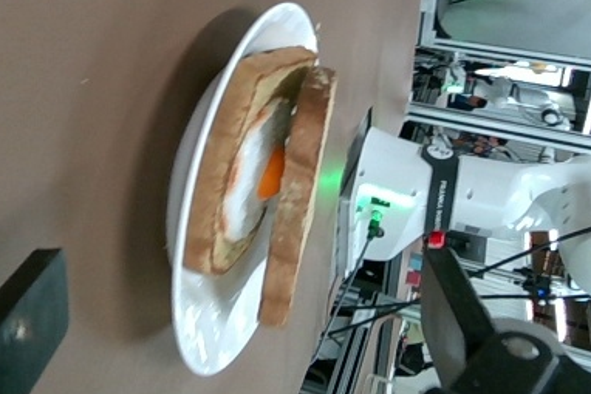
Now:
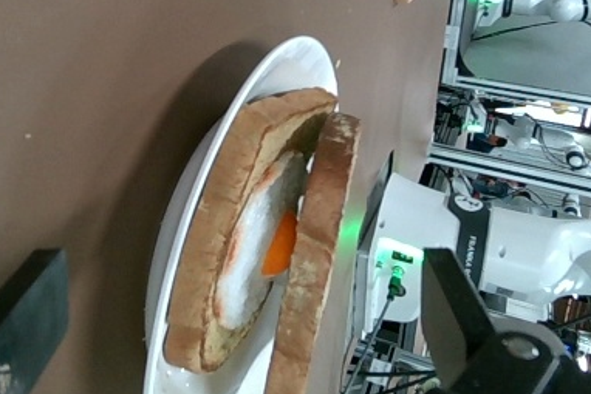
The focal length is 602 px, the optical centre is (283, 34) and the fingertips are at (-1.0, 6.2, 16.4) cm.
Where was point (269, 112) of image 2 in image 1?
[261, 64]
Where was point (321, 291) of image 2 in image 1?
[305, 205]
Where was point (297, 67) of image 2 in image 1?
[282, 28]
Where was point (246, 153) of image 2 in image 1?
[244, 97]
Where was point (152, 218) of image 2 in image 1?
[169, 153]
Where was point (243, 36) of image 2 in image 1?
[236, 4]
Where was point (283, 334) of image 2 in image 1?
[276, 241]
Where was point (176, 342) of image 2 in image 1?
[191, 250]
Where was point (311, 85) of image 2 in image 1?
[294, 44]
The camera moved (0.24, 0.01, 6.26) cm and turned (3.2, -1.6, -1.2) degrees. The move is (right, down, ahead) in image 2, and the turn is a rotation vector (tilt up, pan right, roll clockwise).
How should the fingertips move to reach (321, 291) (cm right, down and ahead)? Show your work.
In image 1: (305, 205)
Lens distortion: small
Corrected for the turn = (305, 205) rotated by (-3.2, 1.6, 1.2) degrees = (318, 243)
Parallax in y = 243 − 291 = -48 px
Pixels from centre = 243 − 34 = 209 px
Depth = (focal length × move down − pixels from centre × move ahead) ÷ parallax = (602 × 0.01 − 209 × 6.26) ÷ (-48) = (6.02 − 1308.34) ÷ (-48) = -1302.32 ÷ (-48) = 27.1 cm
Right of the camera = (x − centre x) × depth ÷ focal length = (321 − 283) × 27.1 ÷ 602 = 1.7 cm
Down from the camera = (y − centre y) × depth ÷ focal length = (291 − 34) × 27.1 ÷ 602 = 11.6 cm
From the fingertips = (right, down, depth) − fingertips = (1.7, 11.6, 27.1) − (-1.0, 6.2, 16.4) = (2.7, 5.4, 10.7) cm
Between the fingers? no
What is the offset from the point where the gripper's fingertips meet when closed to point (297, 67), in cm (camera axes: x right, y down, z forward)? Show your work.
In image 1: (282, 28)
Lens distortion: small
Corrected for the turn = (282, 28) rotated by (-3.2, 1.6, 1.2) degrees = (299, 62)
Parallax in y = 62 − 67 = -5 px, too small to triangulate
Estimated depth ≈ 31.2 cm
Right of the camera = (x − centre x) × depth ÷ focal length = (297 − 283) × 31.2 ÷ 602 = 0.7 cm
Down from the camera = (y − centre y) × depth ÷ focal length = (67 − 34) × 31.2 ÷ 602 = 1.7 cm
From the fingertips = (right, down, depth) − fingertips = (0.7, 1.7, 31.2) − (-1.0, 6.2, 16.4) = (1.7, -4.5, 14.8) cm
Between the fingers? no
